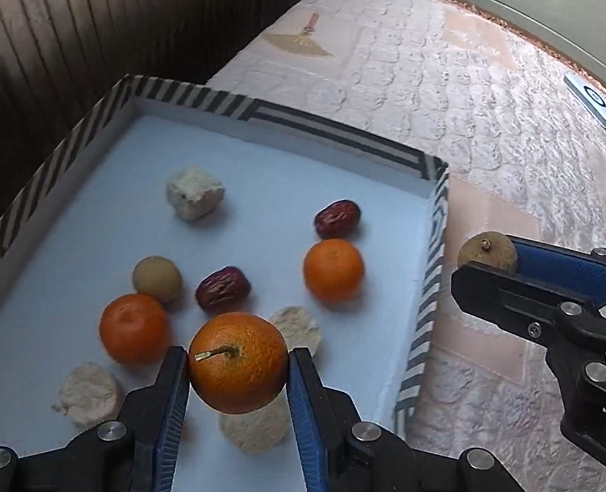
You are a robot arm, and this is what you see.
quick q: pixel (405, 214) farther from cam than pixel (356, 329)?
a: No
b: Yes
Answer: b
Tell me how far it is between pixel (405, 214) and pixel (166, 255).
a: 148 mm
b: 25 mm
c: 46 mm
d: 82 mm
Answer: a
Tell me the distance from the camera to pixel (533, 162).
a: 1134 mm
b: 731 mm
c: 304 mm
d: 471 mm
Answer: c
